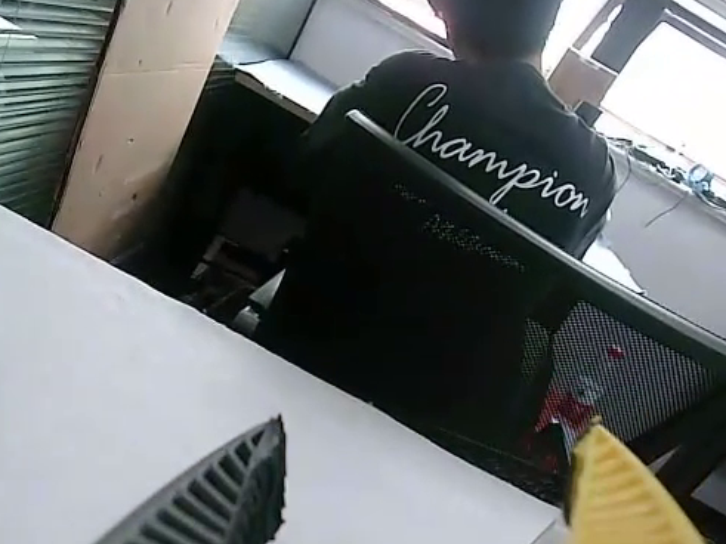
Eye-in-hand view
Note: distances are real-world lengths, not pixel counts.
the point at <462, 226> to the point at <252, 331> dist: 0.313 metres
greater camera distance (the point at <462, 226>, the point at <599, 2>): the point at <599, 2>
the point at <252, 331> distance from viewpoint: 0.796 metres
range to the point at <663, 191>: 2.302 metres
the point at <346, 268> observed depth: 0.671 metres
camera-to-point at <379, 269> distance: 0.660 metres
